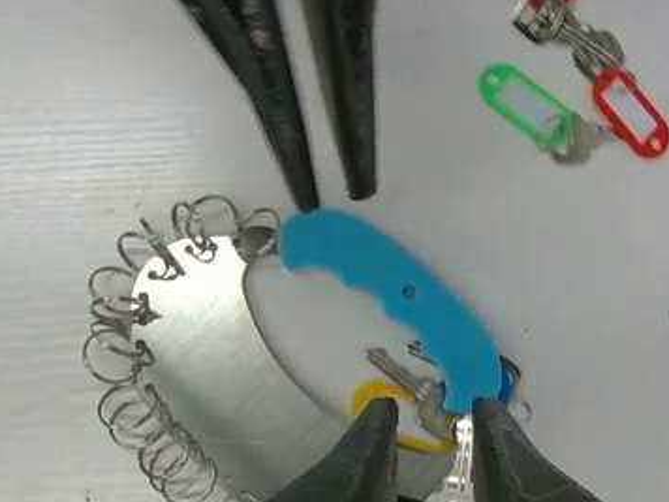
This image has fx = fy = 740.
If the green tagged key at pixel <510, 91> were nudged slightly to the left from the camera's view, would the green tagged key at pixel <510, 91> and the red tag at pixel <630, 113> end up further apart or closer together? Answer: Further apart.
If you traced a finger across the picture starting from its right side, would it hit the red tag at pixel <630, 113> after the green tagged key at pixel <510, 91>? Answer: No.
